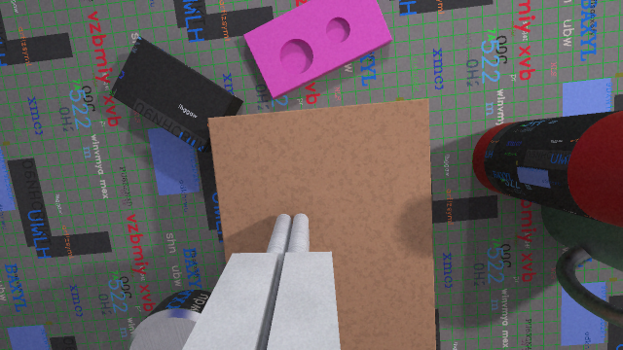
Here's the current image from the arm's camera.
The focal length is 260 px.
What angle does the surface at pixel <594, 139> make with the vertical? 0 degrees.
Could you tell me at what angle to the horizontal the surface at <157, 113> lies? 0 degrees.
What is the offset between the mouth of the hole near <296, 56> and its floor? 5 mm.
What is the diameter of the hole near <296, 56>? 25 mm.
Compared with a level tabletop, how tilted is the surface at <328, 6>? 0 degrees.
